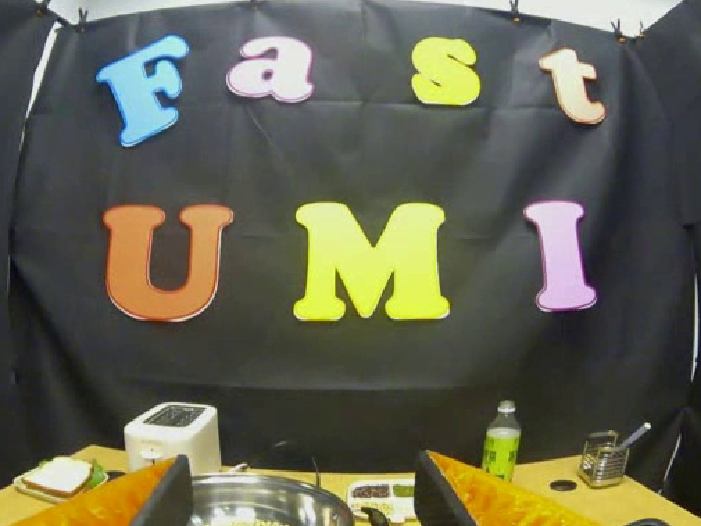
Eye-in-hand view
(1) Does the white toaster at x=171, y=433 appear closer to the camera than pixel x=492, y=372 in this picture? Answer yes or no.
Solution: Yes.
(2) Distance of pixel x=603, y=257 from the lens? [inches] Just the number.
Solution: 38.3
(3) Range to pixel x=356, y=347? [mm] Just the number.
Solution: 961
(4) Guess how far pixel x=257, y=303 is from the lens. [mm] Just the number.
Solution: 957
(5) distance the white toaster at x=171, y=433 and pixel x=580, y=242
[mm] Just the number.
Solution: 987
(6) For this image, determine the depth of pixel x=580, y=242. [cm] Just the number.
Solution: 98.2
